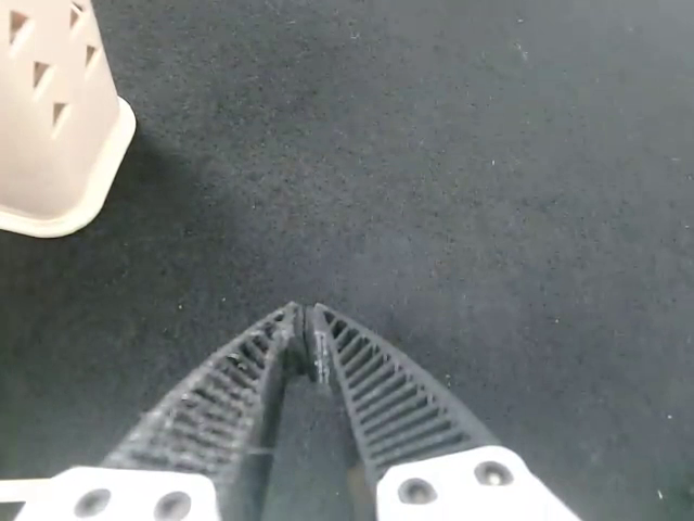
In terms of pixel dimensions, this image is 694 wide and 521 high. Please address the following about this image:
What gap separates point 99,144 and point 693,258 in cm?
26.1

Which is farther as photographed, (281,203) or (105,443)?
(281,203)

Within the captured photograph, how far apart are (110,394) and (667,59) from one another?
1.108 feet

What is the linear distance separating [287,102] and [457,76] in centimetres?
9.1

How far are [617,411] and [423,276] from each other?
0.288ft

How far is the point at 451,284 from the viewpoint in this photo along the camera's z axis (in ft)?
0.657

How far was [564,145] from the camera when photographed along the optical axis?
0.244 meters

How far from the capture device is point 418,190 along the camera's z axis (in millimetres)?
220

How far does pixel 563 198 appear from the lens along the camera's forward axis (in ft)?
0.752

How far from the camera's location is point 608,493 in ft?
0.563

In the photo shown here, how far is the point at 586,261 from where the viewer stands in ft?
0.705

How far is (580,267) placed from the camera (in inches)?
8.38

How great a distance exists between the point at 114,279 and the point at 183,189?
46mm

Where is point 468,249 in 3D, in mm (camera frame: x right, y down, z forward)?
(55, -2, 209)

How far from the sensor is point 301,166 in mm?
217

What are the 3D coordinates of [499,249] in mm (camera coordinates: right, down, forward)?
(68, -2, 212)

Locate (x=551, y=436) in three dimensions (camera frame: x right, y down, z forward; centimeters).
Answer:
(7.6, 6.6, 17.8)

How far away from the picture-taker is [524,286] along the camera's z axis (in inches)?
8.07

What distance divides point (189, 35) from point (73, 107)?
0.311ft

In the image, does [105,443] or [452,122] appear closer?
[105,443]
